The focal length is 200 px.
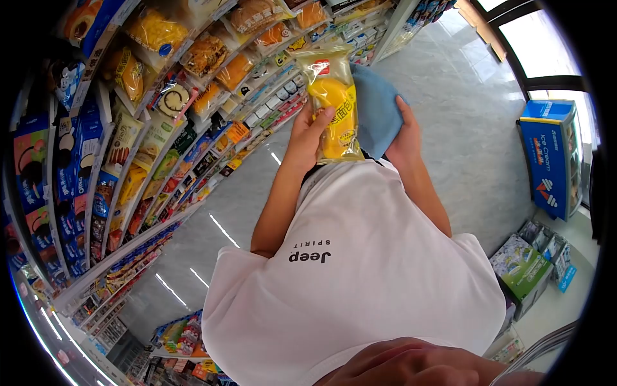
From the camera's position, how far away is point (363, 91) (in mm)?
321

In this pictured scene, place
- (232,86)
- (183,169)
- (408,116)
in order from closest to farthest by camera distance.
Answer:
(408,116)
(232,86)
(183,169)

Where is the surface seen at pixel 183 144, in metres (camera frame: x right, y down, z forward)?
(-0.459, -0.195, 0.639)

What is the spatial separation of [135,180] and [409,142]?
2.614 ft

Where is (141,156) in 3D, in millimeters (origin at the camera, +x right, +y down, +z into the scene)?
(-523, -124, 470)

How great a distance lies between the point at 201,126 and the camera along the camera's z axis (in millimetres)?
631

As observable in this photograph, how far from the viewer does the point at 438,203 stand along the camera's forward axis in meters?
0.35

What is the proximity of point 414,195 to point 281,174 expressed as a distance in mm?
266

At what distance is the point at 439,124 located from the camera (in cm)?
118.5

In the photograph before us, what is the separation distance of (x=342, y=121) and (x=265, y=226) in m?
0.25

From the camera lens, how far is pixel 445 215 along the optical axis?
357mm

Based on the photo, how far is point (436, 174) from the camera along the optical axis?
4.504 feet

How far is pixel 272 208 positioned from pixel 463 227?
5.817 ft

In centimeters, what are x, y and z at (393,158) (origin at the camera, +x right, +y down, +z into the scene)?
(17.6, -7.1, 35.3)

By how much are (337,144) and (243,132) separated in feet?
2.46

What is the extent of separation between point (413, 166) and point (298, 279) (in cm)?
28.8

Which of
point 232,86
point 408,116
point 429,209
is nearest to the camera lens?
point 408,116

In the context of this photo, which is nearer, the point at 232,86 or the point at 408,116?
the point at 408,116

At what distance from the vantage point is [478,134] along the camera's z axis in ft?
3.70

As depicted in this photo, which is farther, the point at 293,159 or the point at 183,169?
the point at 183,169

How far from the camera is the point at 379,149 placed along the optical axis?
360mm

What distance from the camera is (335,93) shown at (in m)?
0.26
